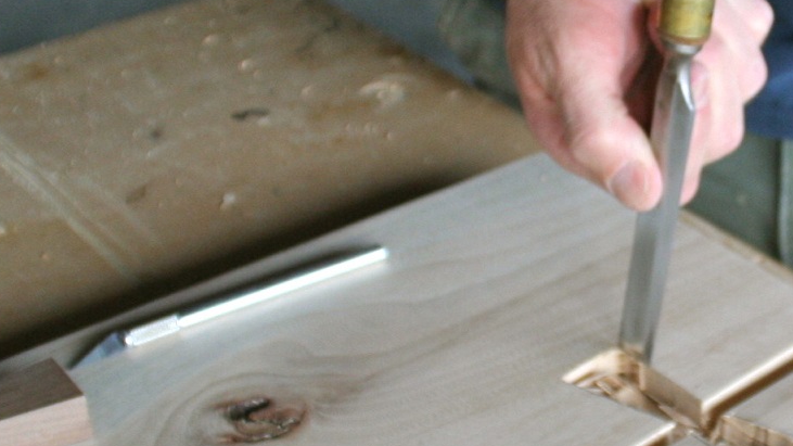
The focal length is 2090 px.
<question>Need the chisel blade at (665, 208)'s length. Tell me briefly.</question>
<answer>around 11.9 centimetres</answer>
